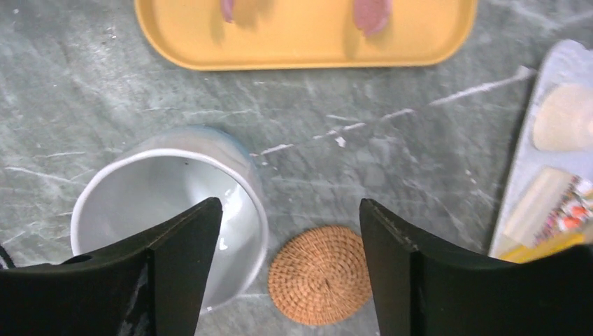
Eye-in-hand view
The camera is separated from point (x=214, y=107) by 21.1 centimeters.
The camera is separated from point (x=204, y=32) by 19.5 centimeters.
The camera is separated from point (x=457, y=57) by 23.3 centimeters.
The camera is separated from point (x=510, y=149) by 26.6 centimeters.
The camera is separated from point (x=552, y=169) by 26.3 centimeters.
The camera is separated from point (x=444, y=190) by 26.6 centimeters.
